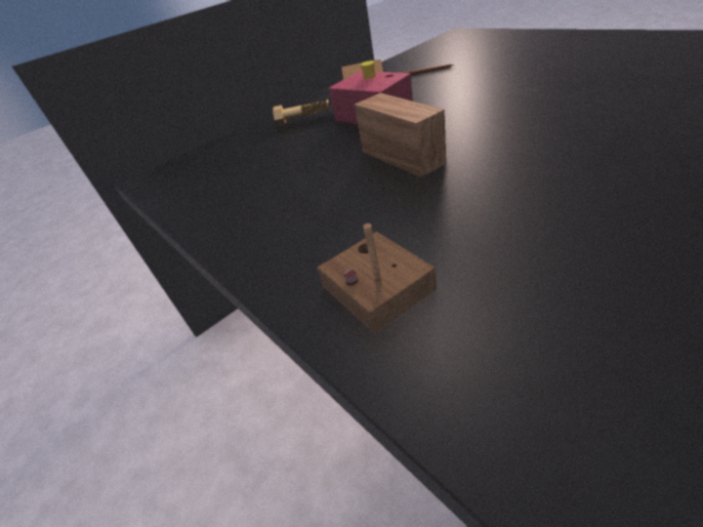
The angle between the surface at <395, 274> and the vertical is 90 degrees.
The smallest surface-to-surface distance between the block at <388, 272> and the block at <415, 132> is 6.1 inches.
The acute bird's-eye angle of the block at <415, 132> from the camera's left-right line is 55 degrees.
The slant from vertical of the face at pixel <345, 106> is 0 degrees.
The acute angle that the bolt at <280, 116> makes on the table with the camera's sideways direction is 5 degrees.
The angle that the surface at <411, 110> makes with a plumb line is 90 degrees.
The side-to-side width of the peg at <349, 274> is 0.5 inches.
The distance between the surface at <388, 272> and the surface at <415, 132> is 8.7 inches.
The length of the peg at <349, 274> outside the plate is 0.4 inches.
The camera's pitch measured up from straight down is 51 degrees.
